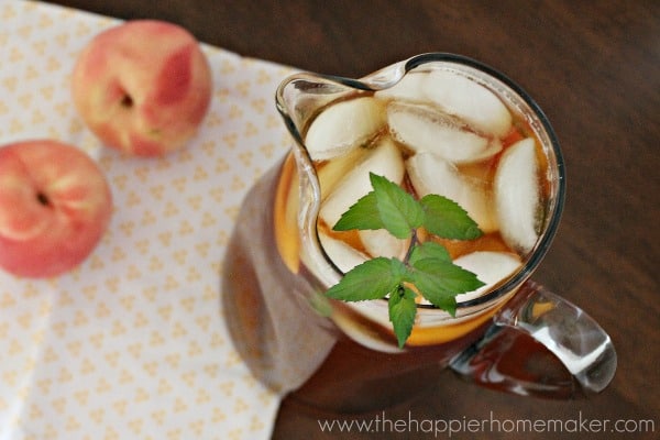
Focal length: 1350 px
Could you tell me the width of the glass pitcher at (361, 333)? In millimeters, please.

176mm

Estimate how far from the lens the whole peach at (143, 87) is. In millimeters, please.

764mm

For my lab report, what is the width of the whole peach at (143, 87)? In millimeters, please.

77mm

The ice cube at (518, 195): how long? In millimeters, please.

48mm

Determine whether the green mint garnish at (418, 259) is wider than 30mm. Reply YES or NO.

YES

